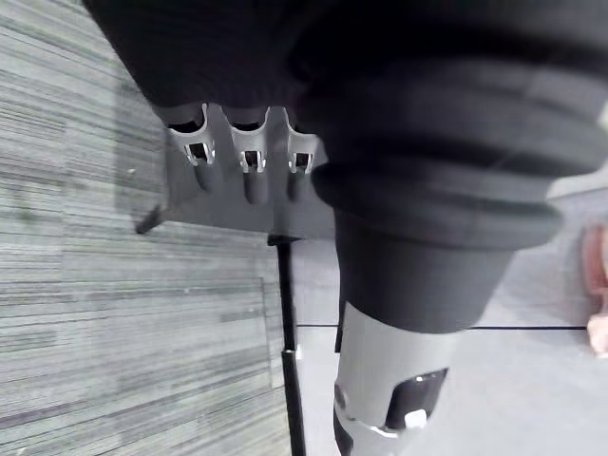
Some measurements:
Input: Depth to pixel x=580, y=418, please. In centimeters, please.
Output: 42.9 cm
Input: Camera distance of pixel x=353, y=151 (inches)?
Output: 2.3 in
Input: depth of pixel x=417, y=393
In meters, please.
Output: 0.077 m
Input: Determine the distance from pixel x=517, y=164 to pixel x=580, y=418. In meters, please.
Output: 0.606 m
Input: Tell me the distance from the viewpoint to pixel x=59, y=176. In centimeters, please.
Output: 56.4 cm
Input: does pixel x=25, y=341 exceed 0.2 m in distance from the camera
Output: yep
